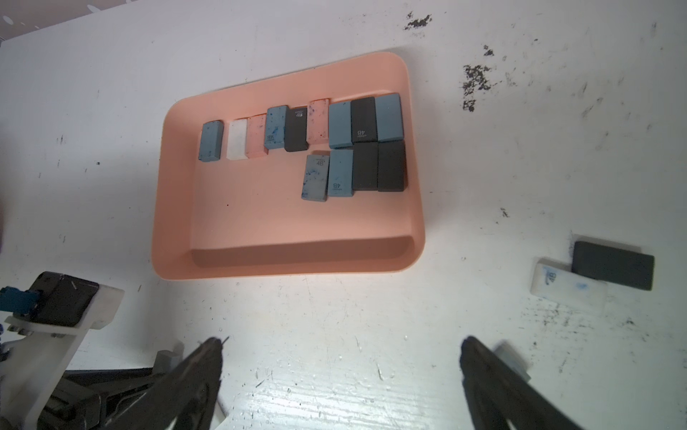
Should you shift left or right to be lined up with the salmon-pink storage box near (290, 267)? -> I'm going with left.
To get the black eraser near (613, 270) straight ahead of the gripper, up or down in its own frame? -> You'd move down.
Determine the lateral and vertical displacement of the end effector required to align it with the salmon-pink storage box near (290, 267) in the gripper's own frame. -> It's 5.3 centimetres left and 6.9 centimetres down.
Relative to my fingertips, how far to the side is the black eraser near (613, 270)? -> Something like 20.7 centimetres right.
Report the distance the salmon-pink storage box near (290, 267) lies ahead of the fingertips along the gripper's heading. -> 13.5 centimetres from the fingertips.
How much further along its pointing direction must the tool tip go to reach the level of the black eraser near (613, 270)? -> It's 8.5 centimetres.
